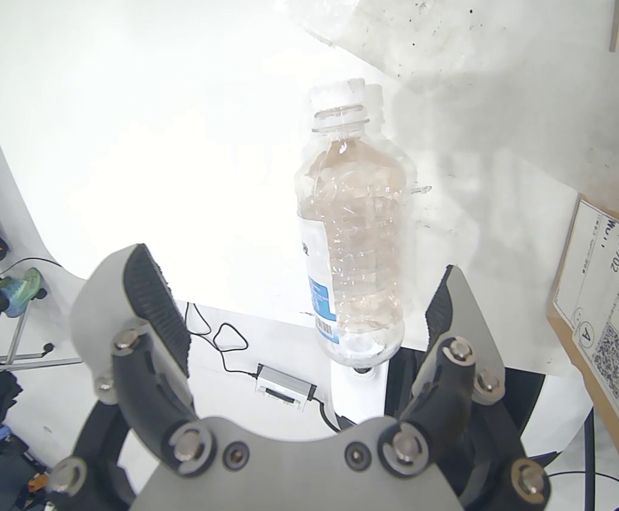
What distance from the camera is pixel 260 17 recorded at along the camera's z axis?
0.552ft

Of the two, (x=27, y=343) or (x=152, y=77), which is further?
(x=27, y=343)

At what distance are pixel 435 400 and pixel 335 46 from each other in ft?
0.62

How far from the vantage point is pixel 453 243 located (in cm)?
20.8

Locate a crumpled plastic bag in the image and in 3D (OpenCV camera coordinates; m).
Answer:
(359, 12), at (0.029, -0.137, 0.155)

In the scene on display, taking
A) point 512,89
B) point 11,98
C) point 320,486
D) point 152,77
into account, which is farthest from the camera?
point 11,98

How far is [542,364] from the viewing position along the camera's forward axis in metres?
0.24

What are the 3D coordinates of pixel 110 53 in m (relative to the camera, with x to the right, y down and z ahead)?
(-0.152, -0.155, 0.202)

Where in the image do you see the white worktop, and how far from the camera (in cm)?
(137, 83), 20.9 cm

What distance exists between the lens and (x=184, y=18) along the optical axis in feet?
0.59

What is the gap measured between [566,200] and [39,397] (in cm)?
364.7

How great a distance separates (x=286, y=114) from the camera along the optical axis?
0.19 meters

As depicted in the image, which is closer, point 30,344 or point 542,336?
point 542,336

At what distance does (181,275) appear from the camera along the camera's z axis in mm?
299

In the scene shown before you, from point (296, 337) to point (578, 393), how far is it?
892 millimetres

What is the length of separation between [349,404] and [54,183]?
76.6cm

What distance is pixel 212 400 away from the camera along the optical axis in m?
1.56

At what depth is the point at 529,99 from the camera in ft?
0.51

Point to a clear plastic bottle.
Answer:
(353, 247)

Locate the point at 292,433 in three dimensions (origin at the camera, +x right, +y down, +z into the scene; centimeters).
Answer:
(-9.2, 95.1, 150.7)
